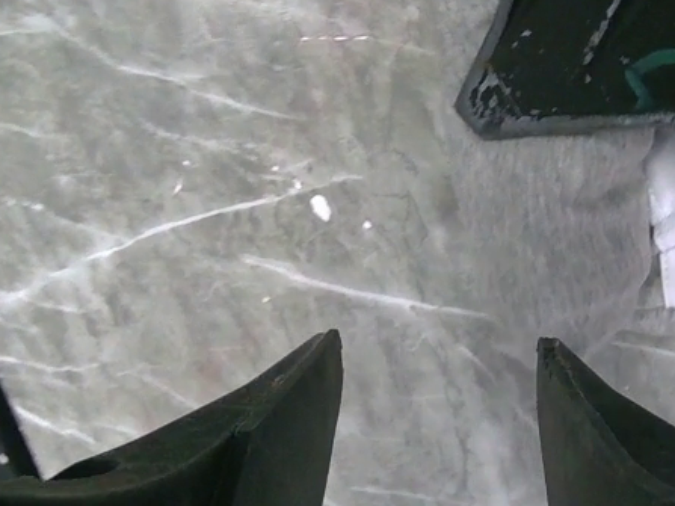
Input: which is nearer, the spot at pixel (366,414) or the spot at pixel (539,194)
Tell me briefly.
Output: Looks like the spot at pixel (539,194).
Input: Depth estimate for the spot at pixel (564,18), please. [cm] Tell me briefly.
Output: Depth: 13.1 cm.
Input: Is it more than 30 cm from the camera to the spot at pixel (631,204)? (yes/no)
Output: No
